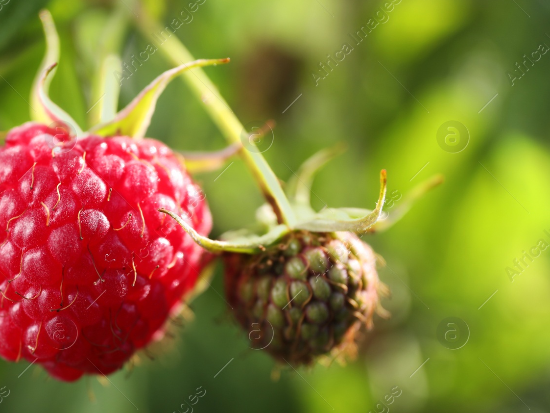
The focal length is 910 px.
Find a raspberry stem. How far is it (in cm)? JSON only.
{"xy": [225, 122], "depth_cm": 7.5}
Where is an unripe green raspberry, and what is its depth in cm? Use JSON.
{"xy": [305, 295], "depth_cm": 7.0}
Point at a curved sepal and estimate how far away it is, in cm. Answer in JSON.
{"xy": [147, 103], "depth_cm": 7.0}
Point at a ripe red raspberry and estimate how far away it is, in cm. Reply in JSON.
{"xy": [78, 247], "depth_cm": 6.4}
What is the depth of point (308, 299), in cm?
7.0
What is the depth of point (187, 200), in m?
0.069
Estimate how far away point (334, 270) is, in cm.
7.0
